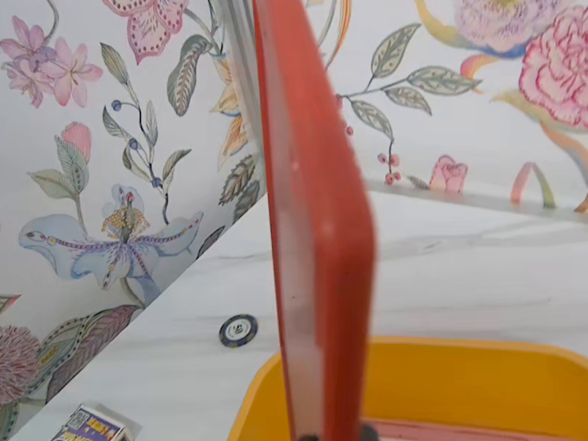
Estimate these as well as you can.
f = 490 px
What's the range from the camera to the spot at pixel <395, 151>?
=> Roughly 0.672 m.
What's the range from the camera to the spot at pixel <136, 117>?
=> Roughly 0.586 m.
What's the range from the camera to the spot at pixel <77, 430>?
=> Roughly 0.445 m.
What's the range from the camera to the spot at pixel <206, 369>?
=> Roughly 0.483 m.
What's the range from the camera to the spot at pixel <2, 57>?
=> Roughly 0.463 m.
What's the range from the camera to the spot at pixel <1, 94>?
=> Roughly 0.468 m.
